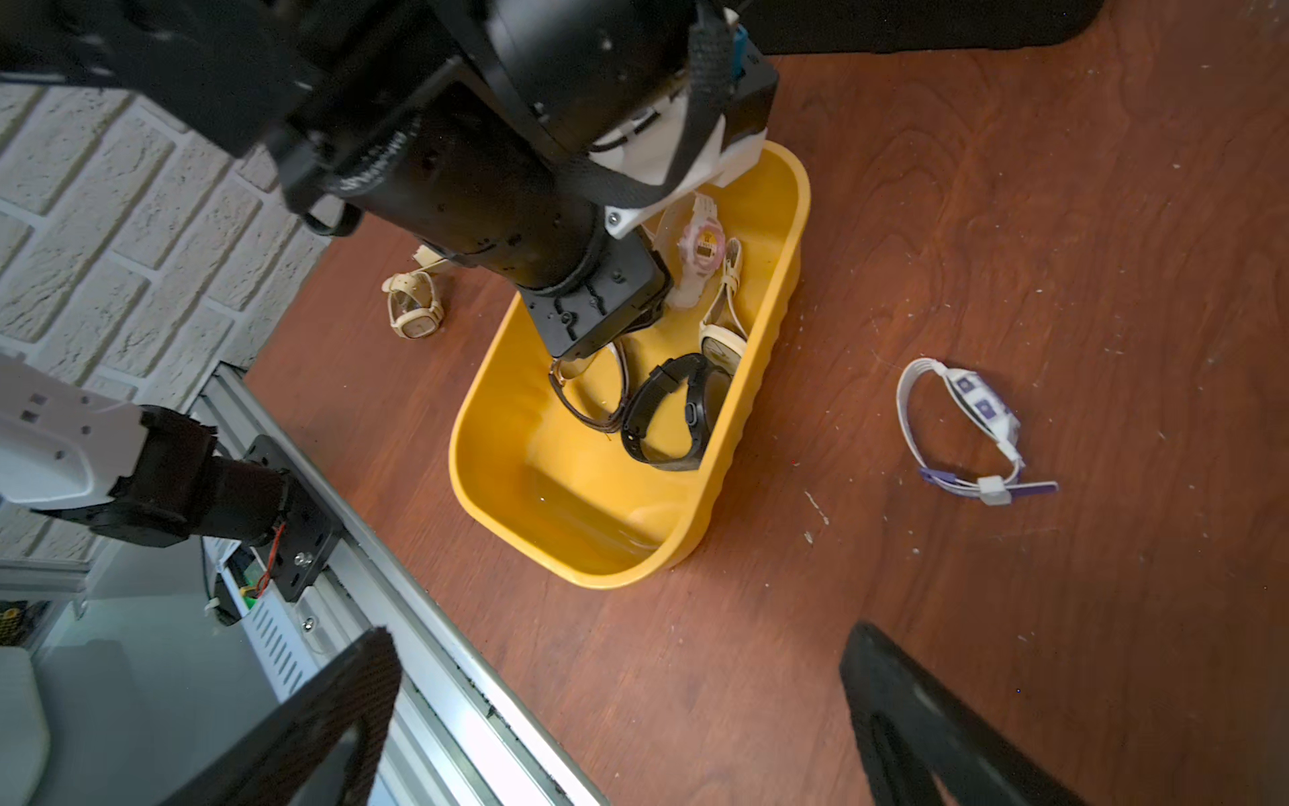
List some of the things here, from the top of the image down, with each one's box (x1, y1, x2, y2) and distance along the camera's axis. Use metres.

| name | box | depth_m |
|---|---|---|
| yellow plastic bin | [450, 142, 810, 589] | 0.299 |
| beige wristwatch | [700, 238, 748, 376] | 0.259 |
| black wristwatch | [622, 353, 731, 471] | 0.260 |
| white wristband | [896, 358, 1059, 506] | 0.202 |

